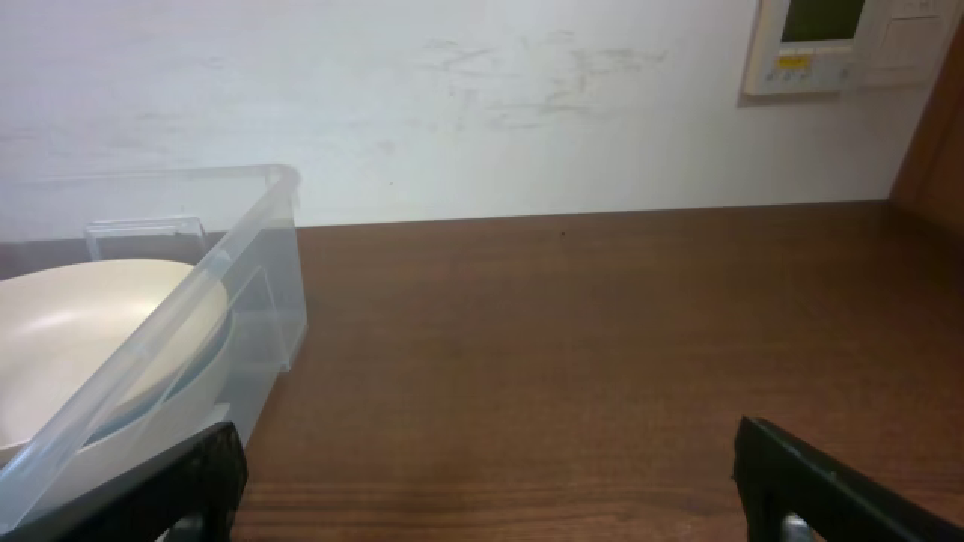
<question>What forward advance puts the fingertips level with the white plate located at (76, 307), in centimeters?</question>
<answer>That'd be 24.6 centimeters.</answer>
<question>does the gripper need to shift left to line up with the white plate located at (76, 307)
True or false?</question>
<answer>true</answer>
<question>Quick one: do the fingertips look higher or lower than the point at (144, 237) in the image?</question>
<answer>The fingertips are lower in the image.</answer>
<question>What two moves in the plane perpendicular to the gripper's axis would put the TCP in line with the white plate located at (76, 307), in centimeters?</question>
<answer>It's 30.5 centimeters to the left and 10.7 centimeters down.</answer>
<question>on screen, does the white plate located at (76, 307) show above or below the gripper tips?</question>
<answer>The white plate located at (76, 307) appears above the gripper tips in the photo.</answer>
